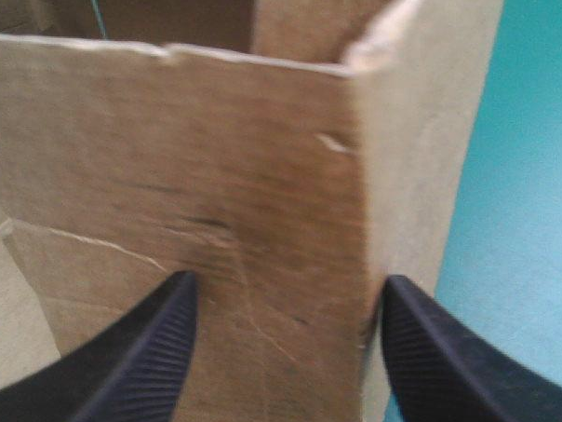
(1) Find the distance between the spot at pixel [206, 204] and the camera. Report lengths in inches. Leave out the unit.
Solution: 4.2
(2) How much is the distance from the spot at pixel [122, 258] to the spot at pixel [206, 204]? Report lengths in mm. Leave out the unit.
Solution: 40
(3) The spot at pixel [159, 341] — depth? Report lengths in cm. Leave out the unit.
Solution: 9.2
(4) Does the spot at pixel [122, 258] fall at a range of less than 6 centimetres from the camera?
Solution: no
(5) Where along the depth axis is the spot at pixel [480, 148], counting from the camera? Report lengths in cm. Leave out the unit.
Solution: 29.1
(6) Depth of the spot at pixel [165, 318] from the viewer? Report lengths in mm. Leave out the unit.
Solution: 96
